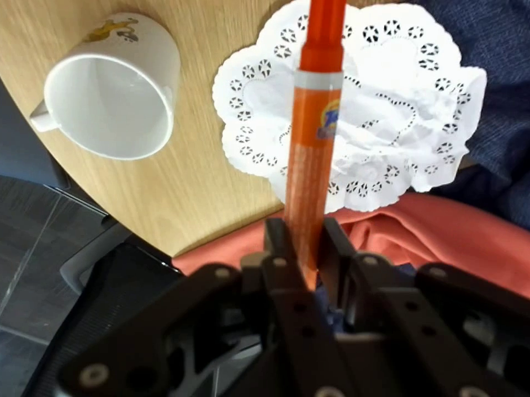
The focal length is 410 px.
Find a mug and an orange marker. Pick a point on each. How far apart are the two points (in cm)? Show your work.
Mug: pixel (111, 83), depth ≈ 37.3 cm
Orange marker: pixel (319, 75), depth ≈ 12.9 cm
Difference in the image plane ≈ 15.1 cm
Depth difference = 37.3 − 12.9 = 24.4 cm
Total distance = √(difference in the image plane² + depth difference²) = √(15.1² + 24.4²) = 28.7 cm
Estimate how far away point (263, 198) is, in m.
0.49
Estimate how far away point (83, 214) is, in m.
1.78
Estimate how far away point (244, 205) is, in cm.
50.3
